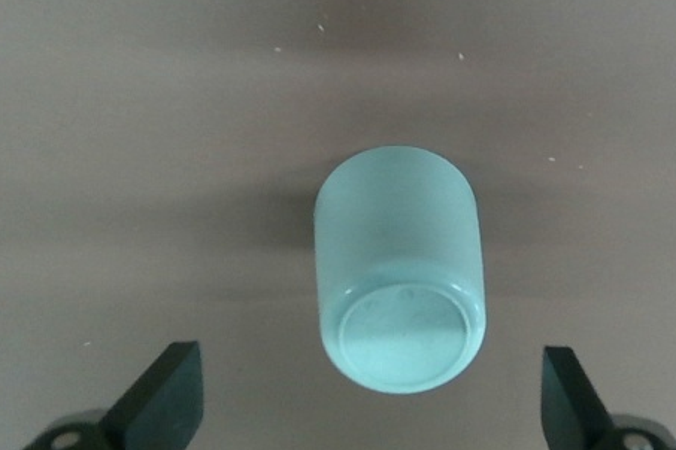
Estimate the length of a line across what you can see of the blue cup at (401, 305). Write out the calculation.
Physical size: about 10.2 cm
Endpoints: (391, 146), (407, 393)
Size in the image = sqrt((407 - 391)^2 + (393 - 146)^2) = 248 px
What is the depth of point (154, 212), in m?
0.262
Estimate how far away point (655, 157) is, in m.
0.269
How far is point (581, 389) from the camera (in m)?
0.124
